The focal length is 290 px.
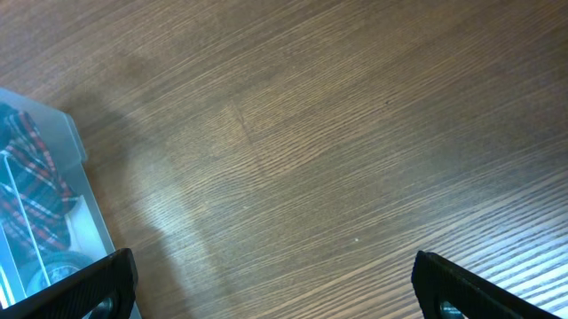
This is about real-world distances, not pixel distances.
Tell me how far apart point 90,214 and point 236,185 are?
16.8 cm

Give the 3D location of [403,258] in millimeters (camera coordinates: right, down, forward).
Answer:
(121, 99, 283)

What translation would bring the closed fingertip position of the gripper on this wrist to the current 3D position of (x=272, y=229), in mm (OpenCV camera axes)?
(-9, 41, 210)

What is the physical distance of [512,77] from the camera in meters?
0.281

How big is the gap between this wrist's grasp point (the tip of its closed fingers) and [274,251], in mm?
217

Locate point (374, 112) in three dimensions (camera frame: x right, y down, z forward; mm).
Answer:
(97, -47, 298)

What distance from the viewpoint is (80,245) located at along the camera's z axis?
0.287m

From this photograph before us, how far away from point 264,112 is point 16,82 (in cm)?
32.7

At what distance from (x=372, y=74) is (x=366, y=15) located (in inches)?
2.59

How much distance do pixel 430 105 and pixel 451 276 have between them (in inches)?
9.99

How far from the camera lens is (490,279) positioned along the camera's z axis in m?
0.271

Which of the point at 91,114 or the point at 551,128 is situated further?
the point at 91,114

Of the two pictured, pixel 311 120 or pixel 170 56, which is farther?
pixel 170 56

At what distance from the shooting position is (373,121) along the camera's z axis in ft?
0.976

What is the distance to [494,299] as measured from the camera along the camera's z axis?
0.206 ft

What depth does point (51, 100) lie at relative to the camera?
356mm

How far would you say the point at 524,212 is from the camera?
27.1 centimetres

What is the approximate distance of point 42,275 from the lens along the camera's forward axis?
23.1cm

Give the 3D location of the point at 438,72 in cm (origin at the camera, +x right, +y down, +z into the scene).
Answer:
(16.1, -8.8, 29.2)

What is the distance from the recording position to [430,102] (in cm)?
29.0

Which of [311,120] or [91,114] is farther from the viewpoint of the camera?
[91,114]

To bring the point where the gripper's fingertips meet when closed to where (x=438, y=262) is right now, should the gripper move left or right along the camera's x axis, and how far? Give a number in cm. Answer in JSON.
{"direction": "right", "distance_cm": 4.6}

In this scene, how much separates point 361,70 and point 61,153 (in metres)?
0.337

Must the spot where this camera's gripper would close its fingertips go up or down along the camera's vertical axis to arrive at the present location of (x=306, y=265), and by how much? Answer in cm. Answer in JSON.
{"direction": "down", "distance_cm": 7.6}

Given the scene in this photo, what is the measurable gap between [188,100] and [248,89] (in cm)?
7.2
